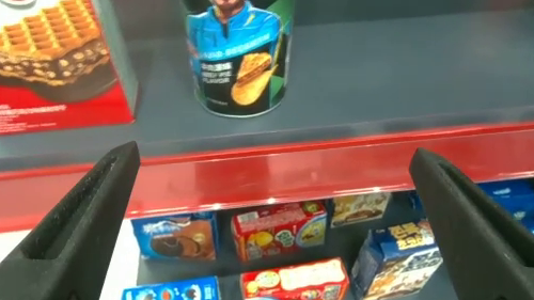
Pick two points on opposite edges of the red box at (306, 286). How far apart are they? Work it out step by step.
Physical span ≈ 14.0 cm
Endpoints: (244, 298), (347, 280)
Apparent span = √((347 − 244)² + (298 − 280)²) = 105 px
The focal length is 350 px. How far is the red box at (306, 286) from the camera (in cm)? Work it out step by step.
Depth = focal length × physical span / apparent span = 350 × 14.0 / 105 = 46.7 cm
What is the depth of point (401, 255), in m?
0.421
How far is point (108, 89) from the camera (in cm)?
20.7
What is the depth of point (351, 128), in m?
0.218
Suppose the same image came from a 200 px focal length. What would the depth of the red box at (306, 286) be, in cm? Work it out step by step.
Depth = focal length × physical span / apparent span = 200 × 14.0 / 105 = 26.7 cm
